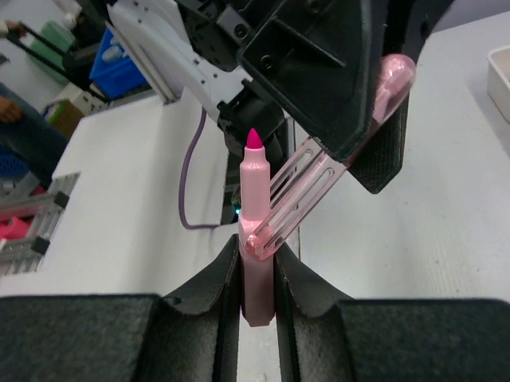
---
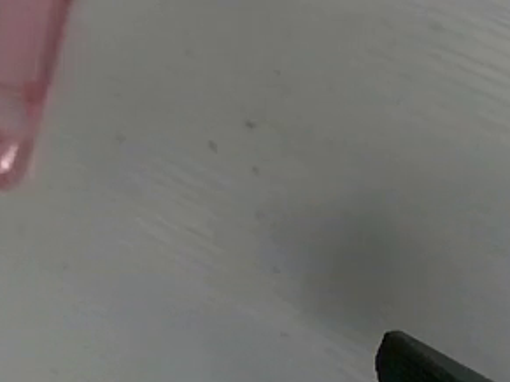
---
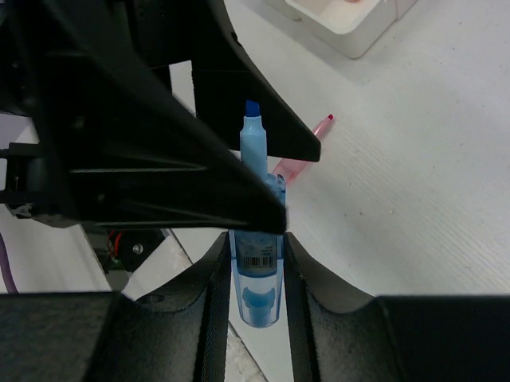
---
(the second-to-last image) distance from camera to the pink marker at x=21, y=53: 25 cm.
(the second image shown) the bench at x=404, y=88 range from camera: 23 cm.
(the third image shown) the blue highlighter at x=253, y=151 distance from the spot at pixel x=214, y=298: 6 cm.
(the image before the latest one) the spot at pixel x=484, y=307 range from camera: 23 cm.
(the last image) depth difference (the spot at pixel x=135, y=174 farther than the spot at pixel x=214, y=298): 3 cm.
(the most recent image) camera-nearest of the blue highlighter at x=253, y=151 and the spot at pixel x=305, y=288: The spot at pixel x=305, y=288.
